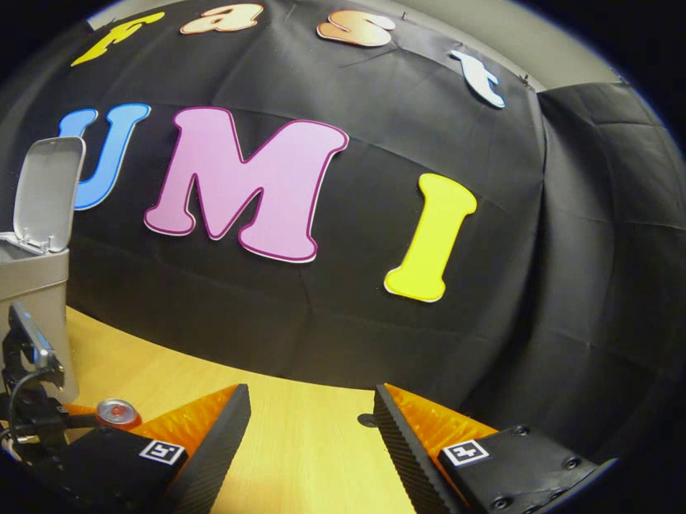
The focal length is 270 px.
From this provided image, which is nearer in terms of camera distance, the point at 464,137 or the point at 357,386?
the point at 464,137

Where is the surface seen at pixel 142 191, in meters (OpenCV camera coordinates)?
(-0.382, -0.159, 0.388)

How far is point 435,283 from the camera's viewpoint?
55.4 cm

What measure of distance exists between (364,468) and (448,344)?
40.5cm

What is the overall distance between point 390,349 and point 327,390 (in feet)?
0.614

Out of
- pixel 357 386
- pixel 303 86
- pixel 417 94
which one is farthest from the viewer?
pixel 357 386

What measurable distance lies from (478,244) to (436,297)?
0.177m

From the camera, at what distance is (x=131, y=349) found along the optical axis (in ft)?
1.362

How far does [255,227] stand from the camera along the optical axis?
45.2cm

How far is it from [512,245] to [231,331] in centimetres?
73.1

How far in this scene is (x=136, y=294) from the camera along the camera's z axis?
0.438m

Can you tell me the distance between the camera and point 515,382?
1.779 feet

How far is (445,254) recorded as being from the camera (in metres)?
0.545

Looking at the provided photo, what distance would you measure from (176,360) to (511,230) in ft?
2.951

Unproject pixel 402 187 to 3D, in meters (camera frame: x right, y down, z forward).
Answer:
(0.120, -0.156, 0.497)

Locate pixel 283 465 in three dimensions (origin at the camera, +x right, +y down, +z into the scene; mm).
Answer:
(-74, 352, 263)

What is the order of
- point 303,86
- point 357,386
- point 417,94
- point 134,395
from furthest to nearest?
1. point 357,386
2. point 417,94
3. point 303,86
4. point 134,395

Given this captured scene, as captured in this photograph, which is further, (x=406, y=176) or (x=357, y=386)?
(x=357, y=386)

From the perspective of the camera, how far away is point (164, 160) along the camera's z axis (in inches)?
15.21

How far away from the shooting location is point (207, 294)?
0.467 metres

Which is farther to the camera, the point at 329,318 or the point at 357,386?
the point at 357,386

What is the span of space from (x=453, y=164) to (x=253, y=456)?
28.74 inches

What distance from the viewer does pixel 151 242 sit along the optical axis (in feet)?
1.364
